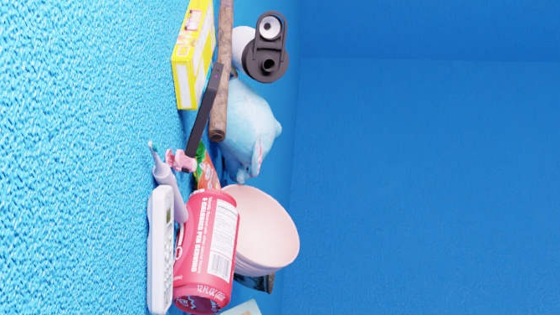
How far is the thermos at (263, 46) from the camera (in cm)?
113.1
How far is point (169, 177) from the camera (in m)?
0.822
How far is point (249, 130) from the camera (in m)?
1.103
